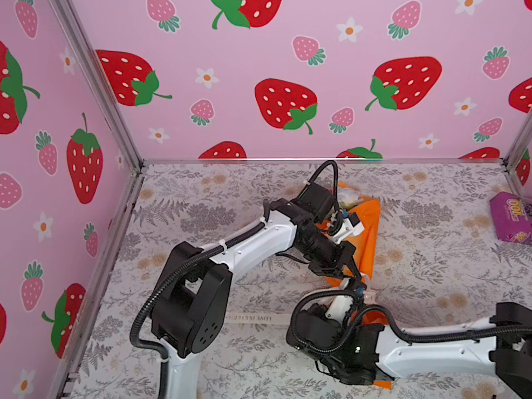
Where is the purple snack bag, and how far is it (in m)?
(526, 220), 1.021 m
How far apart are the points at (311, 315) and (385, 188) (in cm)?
62.7
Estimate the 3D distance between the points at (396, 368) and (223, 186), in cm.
77.0
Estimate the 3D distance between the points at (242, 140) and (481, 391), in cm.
90.5
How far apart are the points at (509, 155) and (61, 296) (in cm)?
131.6
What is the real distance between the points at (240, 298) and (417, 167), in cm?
67.5
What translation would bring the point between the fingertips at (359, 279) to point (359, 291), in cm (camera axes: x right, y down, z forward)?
-1.5, 0.2, -10.4
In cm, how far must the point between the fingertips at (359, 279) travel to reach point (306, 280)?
17.6
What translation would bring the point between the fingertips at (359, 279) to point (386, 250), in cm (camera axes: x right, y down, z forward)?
9.6, -3.7, 18.9
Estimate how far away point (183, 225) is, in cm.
109.1
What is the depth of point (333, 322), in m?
0.734
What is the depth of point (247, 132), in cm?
119.2
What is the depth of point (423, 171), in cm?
122.4
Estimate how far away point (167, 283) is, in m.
0.533
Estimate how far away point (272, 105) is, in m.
1.122
